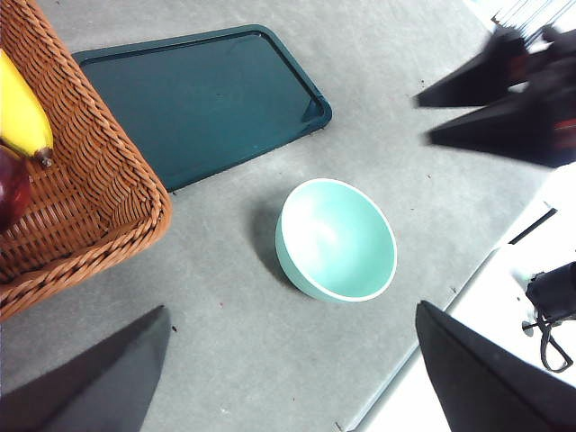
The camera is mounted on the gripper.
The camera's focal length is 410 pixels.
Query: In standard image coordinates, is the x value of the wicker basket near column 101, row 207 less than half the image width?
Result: yes
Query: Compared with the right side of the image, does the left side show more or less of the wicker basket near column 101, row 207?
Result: more
